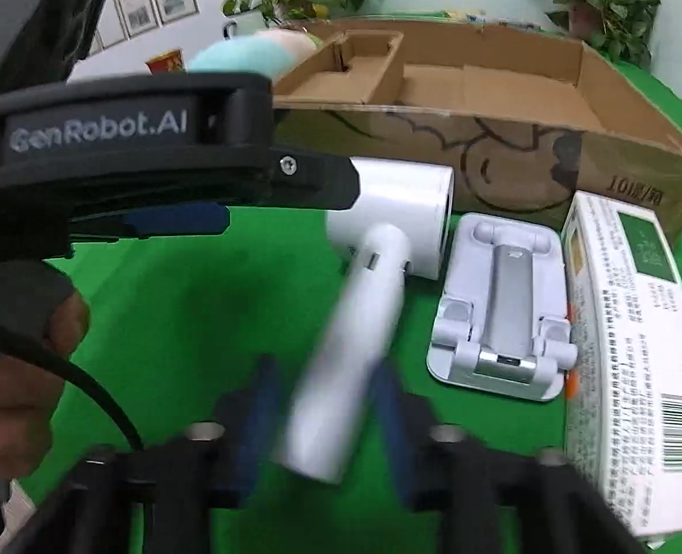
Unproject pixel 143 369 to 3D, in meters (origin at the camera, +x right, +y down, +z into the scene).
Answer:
(-0.104, 0.050, 0.164)

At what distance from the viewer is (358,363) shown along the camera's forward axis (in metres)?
0.122

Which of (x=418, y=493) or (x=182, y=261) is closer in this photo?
(x=418, y=493)

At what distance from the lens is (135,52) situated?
4.098 feet

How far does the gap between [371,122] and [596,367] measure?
0.163 m

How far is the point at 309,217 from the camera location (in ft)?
0.750

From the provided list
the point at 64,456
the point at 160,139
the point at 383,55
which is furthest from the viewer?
the point at 383,55

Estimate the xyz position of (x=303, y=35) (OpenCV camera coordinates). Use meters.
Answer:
(-0.037, -0.250, 0.306)

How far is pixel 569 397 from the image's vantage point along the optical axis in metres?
0.124

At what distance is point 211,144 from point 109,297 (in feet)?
0.639

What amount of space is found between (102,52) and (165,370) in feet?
6.533

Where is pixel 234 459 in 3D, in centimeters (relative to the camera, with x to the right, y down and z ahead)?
(-2.4, 4.2, 7.1)

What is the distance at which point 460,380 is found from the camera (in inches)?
5.32

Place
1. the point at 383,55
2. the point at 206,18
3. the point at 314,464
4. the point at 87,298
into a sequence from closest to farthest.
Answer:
the point at 314,464 < the point at 87,298 < the point at 383,55 < the point at 206,18

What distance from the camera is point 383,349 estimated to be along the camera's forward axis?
0.430 ft

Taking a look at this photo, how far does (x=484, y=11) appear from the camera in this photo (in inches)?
34.16

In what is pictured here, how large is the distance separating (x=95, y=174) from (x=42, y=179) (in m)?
0.010

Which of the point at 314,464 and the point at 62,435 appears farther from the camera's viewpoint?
the point at 62,435

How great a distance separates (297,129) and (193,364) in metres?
0.145

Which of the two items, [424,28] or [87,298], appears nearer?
[87,298]

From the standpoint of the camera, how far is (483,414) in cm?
13.2

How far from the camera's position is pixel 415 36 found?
0.409 metres

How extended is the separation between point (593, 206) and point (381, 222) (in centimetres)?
12.1
